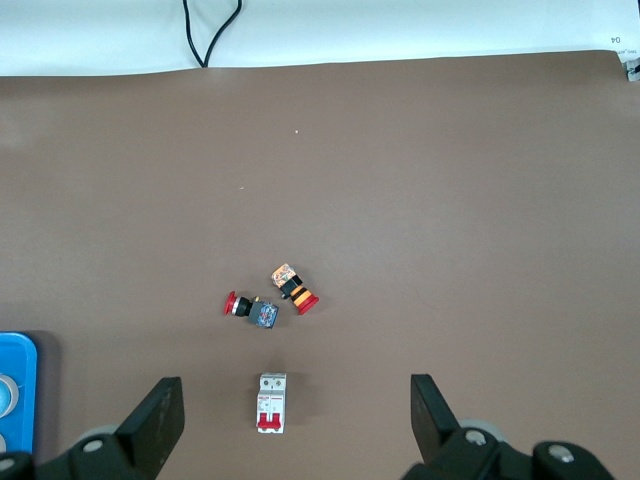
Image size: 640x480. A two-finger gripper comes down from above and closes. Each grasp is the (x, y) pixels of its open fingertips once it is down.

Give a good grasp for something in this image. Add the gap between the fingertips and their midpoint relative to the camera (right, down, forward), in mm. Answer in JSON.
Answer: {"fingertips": [[277, 265], [309, 313]], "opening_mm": 89, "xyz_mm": [-45, 74, 600]}

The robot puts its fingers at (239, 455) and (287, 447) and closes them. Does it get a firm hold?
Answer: No

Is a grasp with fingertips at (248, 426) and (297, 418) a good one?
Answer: Yes

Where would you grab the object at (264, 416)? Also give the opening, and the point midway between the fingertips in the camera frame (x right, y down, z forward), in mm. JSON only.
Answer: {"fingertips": [[252, 401], [292, 401]], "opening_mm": 56, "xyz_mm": [-71, 230, 554]}

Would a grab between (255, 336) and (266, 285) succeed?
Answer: Yes

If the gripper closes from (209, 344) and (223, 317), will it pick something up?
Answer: No

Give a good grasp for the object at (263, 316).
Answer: [[247, 325], [259, 290]]

